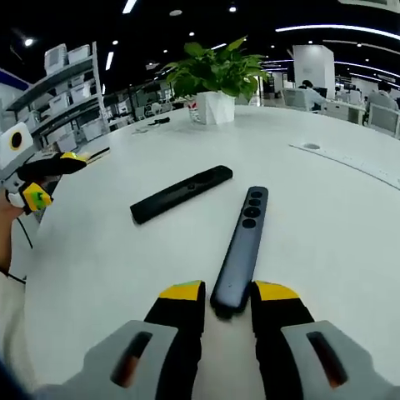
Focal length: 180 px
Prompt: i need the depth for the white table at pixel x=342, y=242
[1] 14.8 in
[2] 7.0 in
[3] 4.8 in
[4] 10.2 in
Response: [3]

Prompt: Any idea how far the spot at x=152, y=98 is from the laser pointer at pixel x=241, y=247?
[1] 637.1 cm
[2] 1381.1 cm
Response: [1]

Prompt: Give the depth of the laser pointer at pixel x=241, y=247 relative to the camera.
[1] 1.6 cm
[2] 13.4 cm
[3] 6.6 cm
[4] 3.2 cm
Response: [2]

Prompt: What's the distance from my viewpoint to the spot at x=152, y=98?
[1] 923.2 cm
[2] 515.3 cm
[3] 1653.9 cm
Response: [2]

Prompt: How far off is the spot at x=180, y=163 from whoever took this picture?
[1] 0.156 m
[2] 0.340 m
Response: [2]

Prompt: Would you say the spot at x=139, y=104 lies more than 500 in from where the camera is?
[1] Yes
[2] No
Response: [2]

